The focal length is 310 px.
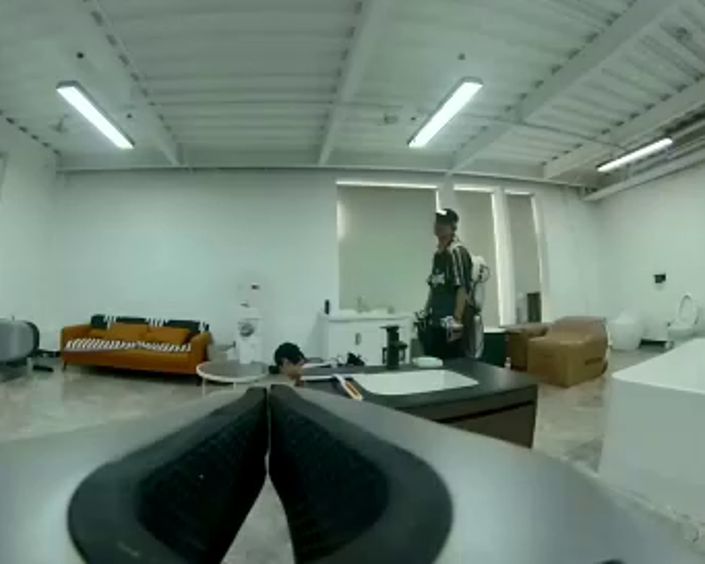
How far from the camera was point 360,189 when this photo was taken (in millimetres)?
4251

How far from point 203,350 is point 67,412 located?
1.598m

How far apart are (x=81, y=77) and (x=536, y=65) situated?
13.114 ft

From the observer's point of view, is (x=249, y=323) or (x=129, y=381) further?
(x=129, y=381)

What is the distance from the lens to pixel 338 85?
8.153ft

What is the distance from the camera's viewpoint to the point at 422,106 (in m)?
2.957

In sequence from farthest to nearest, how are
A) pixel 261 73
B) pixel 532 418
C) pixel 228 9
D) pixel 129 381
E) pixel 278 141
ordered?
pixel 278 141 → pixel 129 381 → pixel 261 73 → pixel 228 9 → pixel 532 418

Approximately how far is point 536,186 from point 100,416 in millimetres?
6482

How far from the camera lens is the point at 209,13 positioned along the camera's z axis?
1.445 metres

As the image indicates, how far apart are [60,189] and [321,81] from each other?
3973 mm

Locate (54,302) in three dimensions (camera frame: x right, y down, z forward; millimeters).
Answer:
(-3953, 439, 3037)

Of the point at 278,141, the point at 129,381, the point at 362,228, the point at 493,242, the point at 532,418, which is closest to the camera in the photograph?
the point at 532,418

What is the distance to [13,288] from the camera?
2.397 meters

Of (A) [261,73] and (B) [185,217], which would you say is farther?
(B) [185,217]

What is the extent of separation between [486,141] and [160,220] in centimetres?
425.6

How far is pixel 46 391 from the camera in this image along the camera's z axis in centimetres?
201.9

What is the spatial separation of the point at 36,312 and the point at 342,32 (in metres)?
4.840

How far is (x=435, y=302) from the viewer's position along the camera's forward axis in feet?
8.661

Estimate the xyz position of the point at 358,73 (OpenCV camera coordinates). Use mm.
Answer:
(117, -1579, 2104)

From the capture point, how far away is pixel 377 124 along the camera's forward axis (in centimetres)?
328.9

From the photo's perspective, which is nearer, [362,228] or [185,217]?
[185,217]

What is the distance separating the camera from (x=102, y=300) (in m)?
3.265

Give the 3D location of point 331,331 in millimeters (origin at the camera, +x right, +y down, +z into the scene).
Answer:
(-226, 570, 3613)
